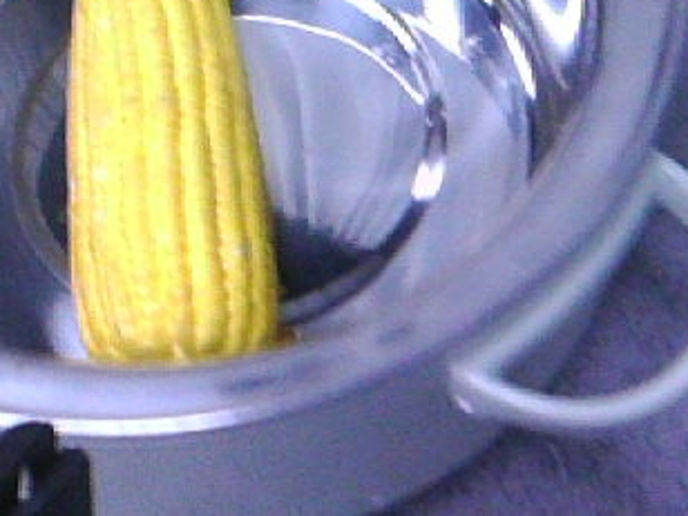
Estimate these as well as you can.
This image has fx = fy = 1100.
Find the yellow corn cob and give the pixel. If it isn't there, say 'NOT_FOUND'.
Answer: (161, 130)
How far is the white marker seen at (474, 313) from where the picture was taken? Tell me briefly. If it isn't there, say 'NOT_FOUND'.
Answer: NOT_FOUND
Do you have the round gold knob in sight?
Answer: Nope
